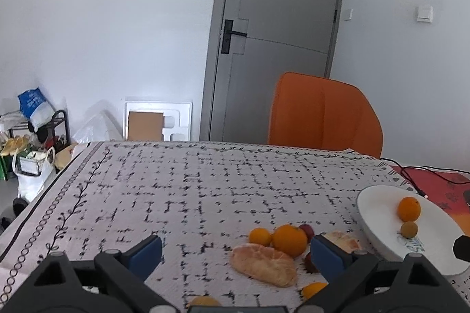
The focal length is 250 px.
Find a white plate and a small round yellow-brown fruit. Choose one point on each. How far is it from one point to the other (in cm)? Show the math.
White plate: at (438, 232), depth ≈ 30.6 cm
Small round yellow-brown fruit: at (259, 235), depth ≈ 26.7 cm
Difference across the image ≈ 30.4 cm
Depth difference = 30.6 - 26.7 = 3.9 cm
Straight-line distance = sqrt(difference across the image^2 + depth difference^2) = sqrt(30.4^2 + 3.9^2) = 30.6 cm
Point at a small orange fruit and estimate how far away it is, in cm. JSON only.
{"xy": [408, 211], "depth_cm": 33.0}
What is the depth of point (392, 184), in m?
0.467
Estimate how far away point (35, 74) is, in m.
1.284
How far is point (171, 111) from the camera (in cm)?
162.1
